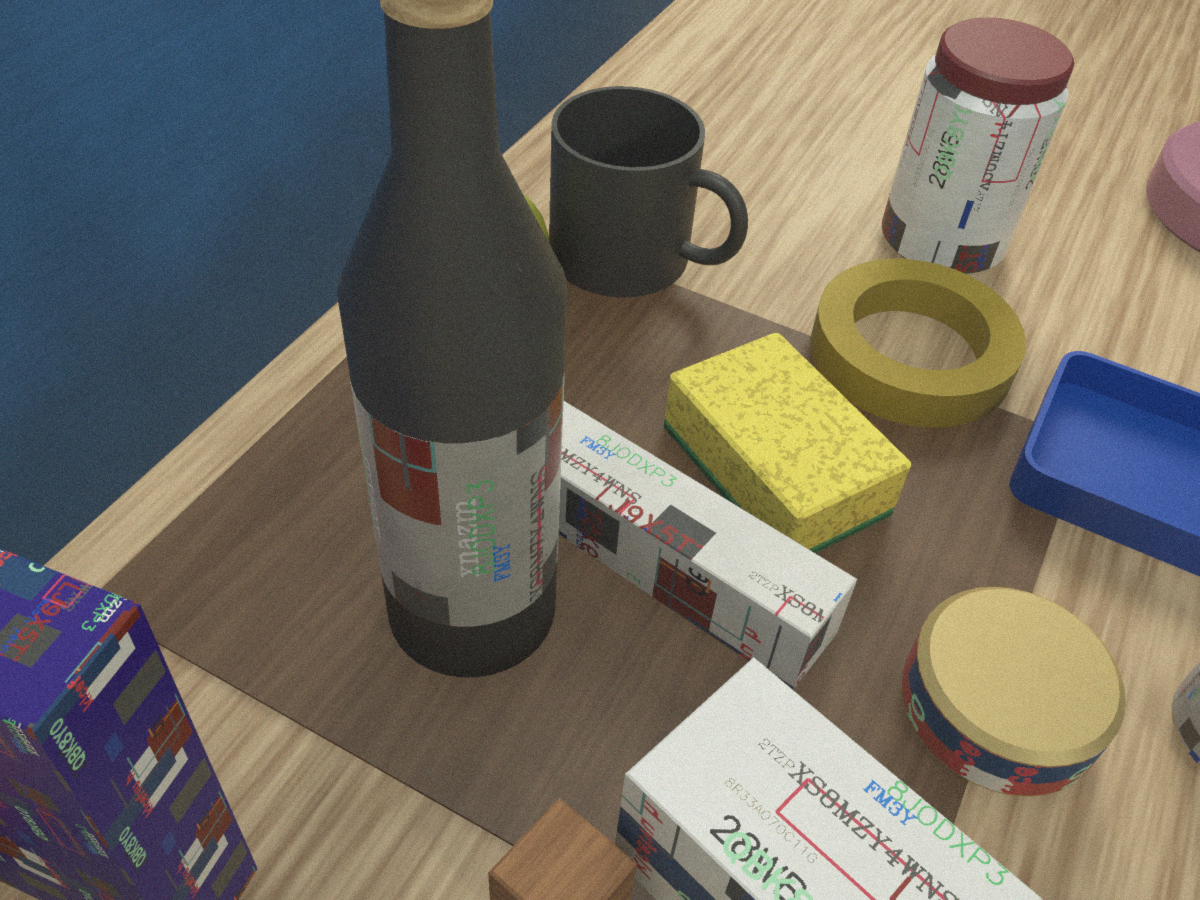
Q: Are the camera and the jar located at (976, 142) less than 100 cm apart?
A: Yes
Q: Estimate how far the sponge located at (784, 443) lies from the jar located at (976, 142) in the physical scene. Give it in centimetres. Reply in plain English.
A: Going straight from the jar located at (976, 142) to the sponge located at (784, 443) covers 22.5 cm.
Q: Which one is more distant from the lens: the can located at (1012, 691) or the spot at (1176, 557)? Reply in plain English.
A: As for the can located at (1012, 691) and the spot at (1176, 557), the farther away is the spot at (1176, 557).
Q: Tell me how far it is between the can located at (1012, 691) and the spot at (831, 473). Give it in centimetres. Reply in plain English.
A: From the can located at (1012, 691) to the spot at (831, 473) it is 12.6 cm.
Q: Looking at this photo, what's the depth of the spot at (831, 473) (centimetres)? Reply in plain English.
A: The camera's distance to the spot at (831, 473) comes out to 52.1 cm.
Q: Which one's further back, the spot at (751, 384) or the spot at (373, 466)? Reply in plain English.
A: Of the spot at (751, 384) and the spot at (373, 466), the more distant from the viewpoint is the spot at (751, 384).
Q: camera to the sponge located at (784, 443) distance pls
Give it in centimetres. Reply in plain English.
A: Seen from the camera, the sponge located at (784, 443) lies at a depth of 53.3 cm.
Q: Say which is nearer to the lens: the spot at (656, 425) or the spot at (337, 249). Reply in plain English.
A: For the spot at (656, 425) versus the spot at (337, 249), closer to the camera is the spot at (656, 425).
